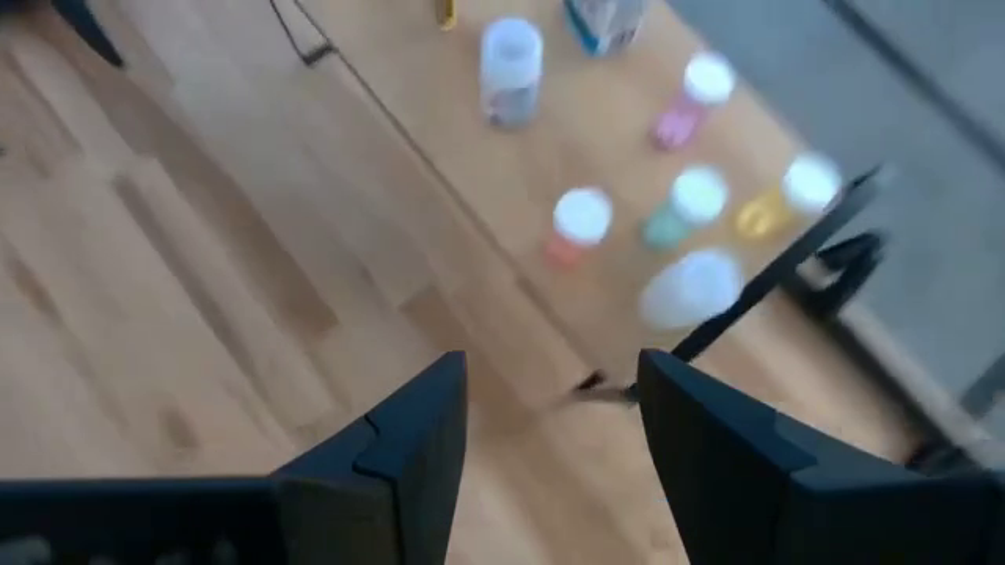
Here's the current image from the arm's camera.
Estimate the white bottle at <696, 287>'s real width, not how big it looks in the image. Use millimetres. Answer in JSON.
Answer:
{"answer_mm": 32}
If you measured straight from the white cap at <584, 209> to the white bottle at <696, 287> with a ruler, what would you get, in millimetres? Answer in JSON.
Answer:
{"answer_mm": 65}
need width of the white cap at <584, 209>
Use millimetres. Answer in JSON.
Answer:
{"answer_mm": 28}
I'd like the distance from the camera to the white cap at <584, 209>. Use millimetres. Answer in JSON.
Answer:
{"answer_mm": 244}
